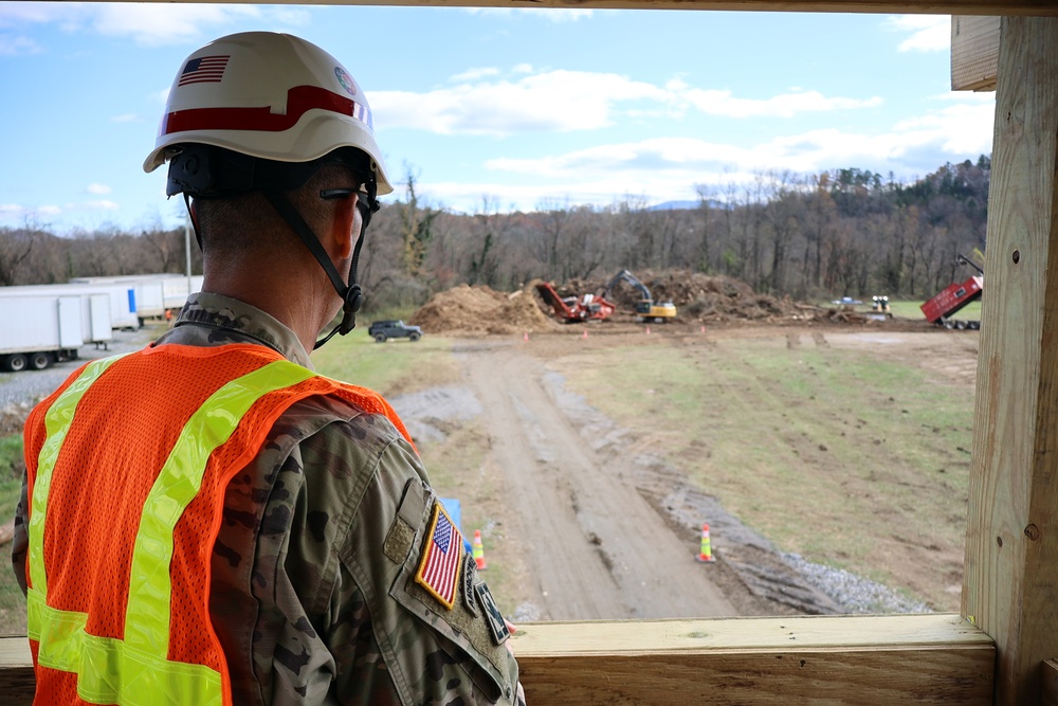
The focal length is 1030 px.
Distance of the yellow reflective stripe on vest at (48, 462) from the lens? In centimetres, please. 129
